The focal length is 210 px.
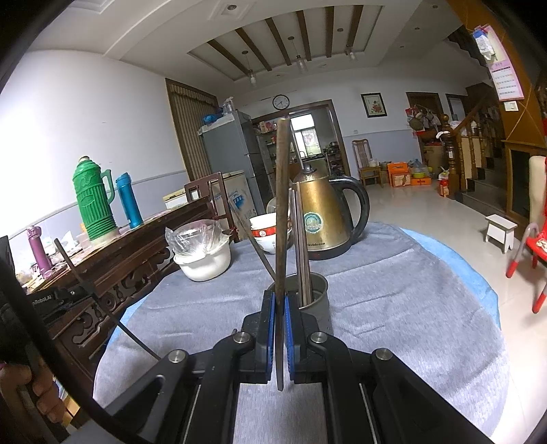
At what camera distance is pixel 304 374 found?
64mm

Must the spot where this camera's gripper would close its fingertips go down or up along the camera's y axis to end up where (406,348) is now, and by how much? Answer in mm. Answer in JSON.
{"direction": "down", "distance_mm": 108}

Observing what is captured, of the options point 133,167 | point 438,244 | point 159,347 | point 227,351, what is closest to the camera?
point 227,351

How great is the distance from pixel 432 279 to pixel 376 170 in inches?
165.23

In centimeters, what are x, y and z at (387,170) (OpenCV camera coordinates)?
(223.6, -142.0, 364.8)

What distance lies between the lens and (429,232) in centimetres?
162.1

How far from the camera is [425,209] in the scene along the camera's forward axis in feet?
7.032

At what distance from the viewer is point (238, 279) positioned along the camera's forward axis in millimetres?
532

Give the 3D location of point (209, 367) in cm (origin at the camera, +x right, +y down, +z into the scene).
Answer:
(-2.3, 4.3, 6.0)

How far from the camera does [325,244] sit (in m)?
0.503

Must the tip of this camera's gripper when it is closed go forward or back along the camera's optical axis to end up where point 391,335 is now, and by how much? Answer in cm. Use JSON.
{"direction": "forward", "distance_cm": 11.9}

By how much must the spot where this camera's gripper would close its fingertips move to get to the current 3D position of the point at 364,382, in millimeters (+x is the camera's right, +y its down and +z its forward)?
(31, 16, -69)

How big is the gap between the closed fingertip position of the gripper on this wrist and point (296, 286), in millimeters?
168

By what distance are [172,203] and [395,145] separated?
442.4cm

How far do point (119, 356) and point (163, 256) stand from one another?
449 millimetres

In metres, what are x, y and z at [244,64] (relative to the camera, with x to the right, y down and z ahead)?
(-0.546, -2.968, 2.560)

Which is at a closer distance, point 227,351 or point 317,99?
point 227,351

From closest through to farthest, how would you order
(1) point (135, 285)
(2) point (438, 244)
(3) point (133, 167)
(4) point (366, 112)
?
1. (2) point (438, 244)
2. (1) point (135, 285)
3. (3) point (133, 167)
4. (4) point (366, 112)

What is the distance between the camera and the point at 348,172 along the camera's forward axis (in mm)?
4271

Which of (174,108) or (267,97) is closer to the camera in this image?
(174,108)

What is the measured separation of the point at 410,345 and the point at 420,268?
19.7 centimetres

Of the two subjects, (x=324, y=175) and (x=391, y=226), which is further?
(x=391, y=226)

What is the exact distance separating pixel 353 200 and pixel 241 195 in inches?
76.77

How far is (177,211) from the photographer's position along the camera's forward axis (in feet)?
2.666

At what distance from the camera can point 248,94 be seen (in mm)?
3856

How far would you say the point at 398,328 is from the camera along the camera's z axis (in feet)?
0.830

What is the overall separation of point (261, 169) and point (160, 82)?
212.5cm
